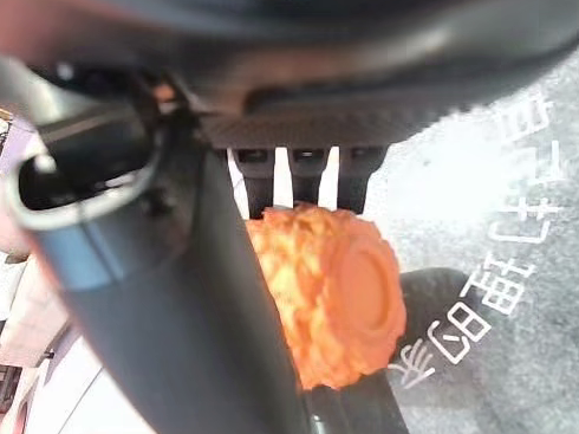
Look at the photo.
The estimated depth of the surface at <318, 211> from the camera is 12.5 cm.
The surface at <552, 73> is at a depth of 13.7 cm.
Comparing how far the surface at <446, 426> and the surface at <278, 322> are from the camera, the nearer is the surface at <278, 322>.
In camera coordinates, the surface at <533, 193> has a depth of 12.9 cm.
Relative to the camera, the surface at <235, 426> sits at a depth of 6.1 cm.
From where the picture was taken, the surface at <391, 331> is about 12.2 cm away.
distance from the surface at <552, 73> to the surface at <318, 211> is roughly 10.0 cm
